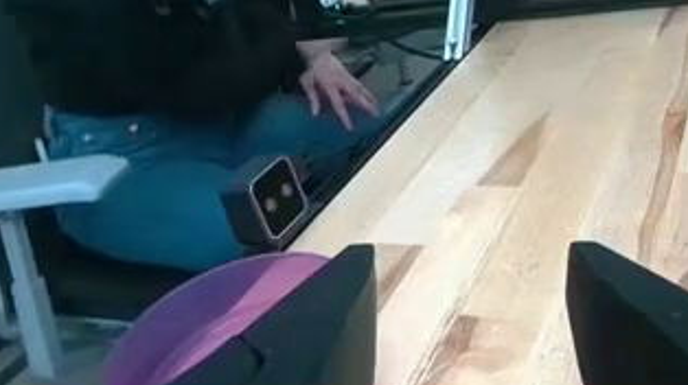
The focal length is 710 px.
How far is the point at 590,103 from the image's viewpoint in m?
0.536

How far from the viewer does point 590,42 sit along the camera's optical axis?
2.147 feet

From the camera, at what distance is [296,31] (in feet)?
3.073

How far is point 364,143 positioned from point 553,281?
0.259 metres

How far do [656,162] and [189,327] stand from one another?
29.7 centimetres

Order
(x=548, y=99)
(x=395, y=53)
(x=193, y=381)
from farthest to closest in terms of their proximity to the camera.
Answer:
(x=395, y=53) > (x=548, y=99) > (x=193, y=381)

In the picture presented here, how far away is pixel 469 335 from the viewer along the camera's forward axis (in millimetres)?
352

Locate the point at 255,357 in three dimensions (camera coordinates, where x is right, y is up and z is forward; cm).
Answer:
(-0.8, -1.6, 7.1)

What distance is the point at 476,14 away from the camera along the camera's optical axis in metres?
0.785

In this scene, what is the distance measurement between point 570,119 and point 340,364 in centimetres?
48.4

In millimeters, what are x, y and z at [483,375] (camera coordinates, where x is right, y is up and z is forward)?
(64, -84, 326)

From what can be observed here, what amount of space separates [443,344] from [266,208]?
0.521ft

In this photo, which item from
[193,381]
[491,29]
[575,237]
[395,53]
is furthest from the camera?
[395,53]

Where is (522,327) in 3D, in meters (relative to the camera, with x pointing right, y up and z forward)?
(0.088, -0.066, 0.345)

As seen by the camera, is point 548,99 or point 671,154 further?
point 548,99

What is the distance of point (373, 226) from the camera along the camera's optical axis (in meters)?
0.469

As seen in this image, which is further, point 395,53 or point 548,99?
point 395,53

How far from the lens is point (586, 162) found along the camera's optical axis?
46.2 centimetres

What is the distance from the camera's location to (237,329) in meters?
0.386

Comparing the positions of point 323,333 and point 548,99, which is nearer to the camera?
point 323,333

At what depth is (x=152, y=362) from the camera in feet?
1.162

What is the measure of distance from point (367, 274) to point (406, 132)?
0.498 metres

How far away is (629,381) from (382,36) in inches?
33.00
